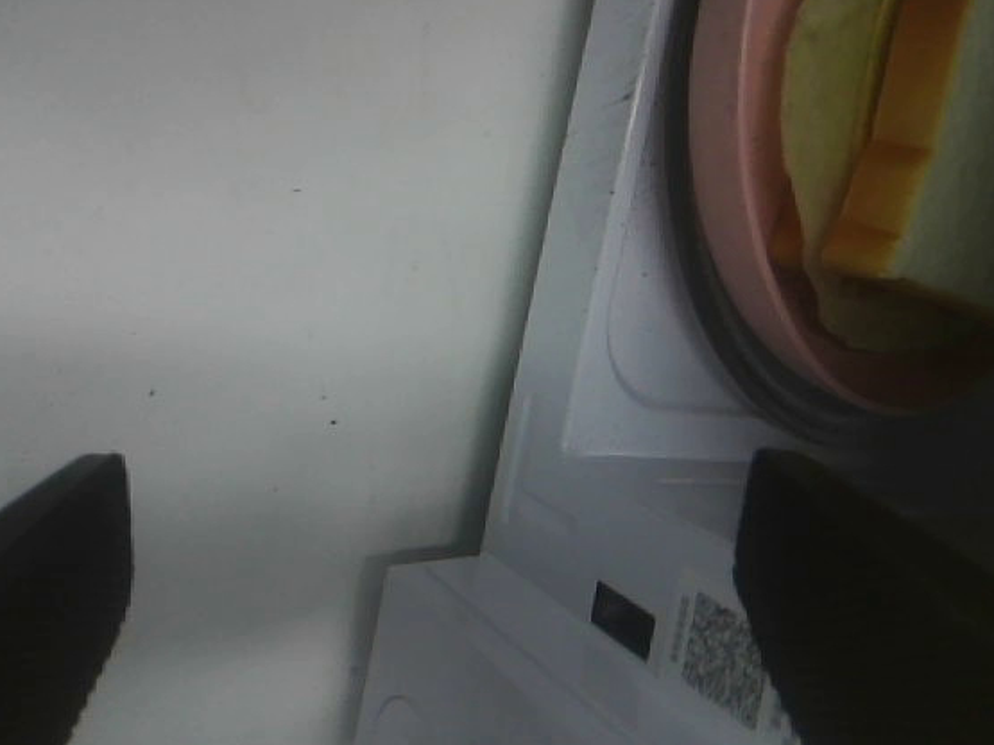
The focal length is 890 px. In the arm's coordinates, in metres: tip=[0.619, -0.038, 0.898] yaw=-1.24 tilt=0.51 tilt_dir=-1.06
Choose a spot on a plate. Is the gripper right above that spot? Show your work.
Plate: pixel (742, 158)
Where the gripper would land: (162, 267)
Offset right in the picture ≈ 0.139 m
Offset up in the picture ≈ 0.032 m
Picture right, in the arm's axes = (cos(yaw), sin(yaw)) = (cos(-1.24), sin(-1.24)) = (0.325, -0.946)
Picture up, in the arm's axes = (-sin(yaw), cos(yaw)) = (0.946, 0.325)
Move = offset right × picture right + offset up × picture up = 0.139 × (0.325, -0.946) + 0.032 × (0.946, 0.325) = (0.075, -0.121) m
New position = tip + move = (0.619, -0.038) + (0.075, -0.121) = (0.694, -0.159) m
Length of the move = √(0.075² + (-0.121)²) = 0.142 m
Lined up (within 0.02 m)? 0.142 ≥ 0.02, so no
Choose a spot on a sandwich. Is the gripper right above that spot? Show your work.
Sandwich: pixel (892, 158)
Where the gripper would land: (162, 267)
Offset right in the picture ≈ 0.192 m
Offset up in the picture ≈ 0.029 m
Picture right, in the arm's axes = (cos(yaw), sin(yaw)) = (cos(-1.24), sin(-1.24)) = (0.325, -0.946)
Picture up, in the arm's axes = (-sin(yaw), cos(yaw)) = (0.946, 0.325)
Move = offset right × picture right + offset up × picture up = 0.192 × (0.325, -0.946) + 0.029 × (0.946, 0.325) = (0.090, -0.172) m
New position = tip + move = (0.619, -0.038) + (0.090, -0.172) = (0.709, -0.210) m
Length of the move = √(0.090² + (-0.172)²) = 0.194 m
Lined up (within 0.02 m)? 0.194 ≥ 0.02, so no
